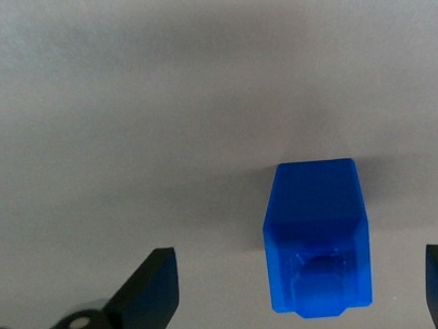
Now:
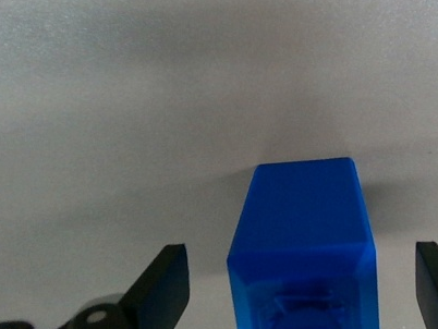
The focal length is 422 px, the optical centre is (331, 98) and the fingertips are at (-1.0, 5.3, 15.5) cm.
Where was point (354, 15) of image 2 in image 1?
[357, 24]
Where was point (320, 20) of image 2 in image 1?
[325, 29]
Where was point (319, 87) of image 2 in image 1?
[326, 92]
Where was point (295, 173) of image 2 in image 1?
[309, 169]
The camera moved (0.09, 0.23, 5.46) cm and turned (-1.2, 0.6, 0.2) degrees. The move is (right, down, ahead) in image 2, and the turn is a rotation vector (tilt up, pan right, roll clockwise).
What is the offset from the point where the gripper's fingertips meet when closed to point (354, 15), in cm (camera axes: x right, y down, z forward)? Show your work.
Same point in image 1: (357, 24)
Lens distortion: small
Without the rotation = (357, 24) rotated by (1.2, -0.6, -0.2) degrees = (352, 15)
Disparity in x = 352 - 354 = -2 px, too small to triangulate
Depth by eye ≈ 18.0 cm
Right of the camera = (x - centre x) · depth / focal length = (354 - 331) · 18.0 / 422 = 1.0 cm
Down from the camera = (y - centre y) · depth / focal length = (15 - 98) · 18.0 / 422 = -3.5 cm
From the fingertips = (right, down, depth) - fingertips = (1.0, -3.5, 18.0) - (-1.0, 5.3, 15.5) = (2.0, -8.8, 2.5) cm
Would the fingertips close on that exact spot? no
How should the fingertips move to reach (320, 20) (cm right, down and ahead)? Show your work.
Same point in image 1: (325, 29)
Lens distortion: small
Without the rotation = (325, 29) rotated by (1.2, -0.6, -0.2) degrees = (320, 20)
Disparity in x = 320 - 320 = 0 px, too small to triangulate
Depth by eye ≈ 18.0 cm
Right of the camera = (x - centre x) · depth / focal length = (320 - 331) · 18.0 / 422 = -0.5 cm
Down from the camera = (y - centre y) · depth / focal length = (20 - 98) · 18.0 / 422 = -3.3 cm
From the fingertips = (right, down, depth) - fingertips = (-0.5, -3.3, 18.0) - (-1.0, 5.3, 15.5) = (0.5, -8.6, 2.5) cm
Would the fingertips close on that exact spot? no
